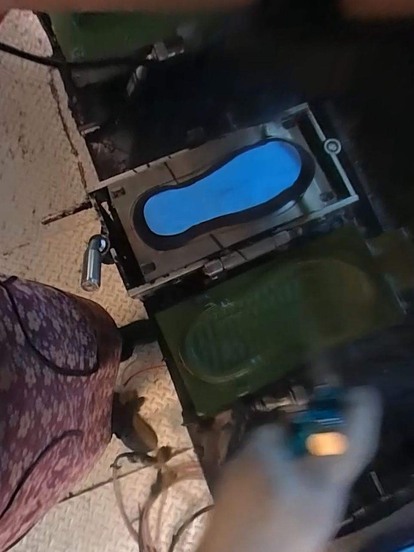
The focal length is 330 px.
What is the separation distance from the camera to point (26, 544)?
1193mm

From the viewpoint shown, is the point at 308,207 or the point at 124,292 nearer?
the point at 308,207

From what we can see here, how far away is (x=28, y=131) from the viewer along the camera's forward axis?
4.661 feet

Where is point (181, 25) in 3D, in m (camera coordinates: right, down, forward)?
(-0.035, -0.346, 0.461)

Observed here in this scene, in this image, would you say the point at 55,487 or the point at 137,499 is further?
the point at 137,499

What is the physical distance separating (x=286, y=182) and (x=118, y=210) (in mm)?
262

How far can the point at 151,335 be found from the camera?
1.28 meters

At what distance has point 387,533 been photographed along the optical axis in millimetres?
452

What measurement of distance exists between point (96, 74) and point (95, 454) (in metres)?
0.72

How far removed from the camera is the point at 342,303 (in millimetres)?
519

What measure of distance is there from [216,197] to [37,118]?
4.282 feet

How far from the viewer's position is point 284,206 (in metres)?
0.51

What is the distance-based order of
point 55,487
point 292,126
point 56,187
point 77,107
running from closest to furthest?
point 55,487, point 292,126, point 77,107, point 56,187

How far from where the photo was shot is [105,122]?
28.73 inches

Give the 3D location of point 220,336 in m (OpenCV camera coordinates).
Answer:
(0.021, 0.093, 0.510)

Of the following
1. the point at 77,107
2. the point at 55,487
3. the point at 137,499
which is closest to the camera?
the point at 55,487

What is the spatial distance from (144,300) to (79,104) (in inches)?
17.23

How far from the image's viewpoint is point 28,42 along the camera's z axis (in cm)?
143.8

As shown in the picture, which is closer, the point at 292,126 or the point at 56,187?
the point at 292,126

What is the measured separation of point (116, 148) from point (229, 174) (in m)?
0.31

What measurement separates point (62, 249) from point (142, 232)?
972 millimetres

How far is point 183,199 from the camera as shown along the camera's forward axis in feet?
1.62

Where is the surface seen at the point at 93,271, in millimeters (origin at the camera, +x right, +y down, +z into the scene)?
(-152, -7, 447)
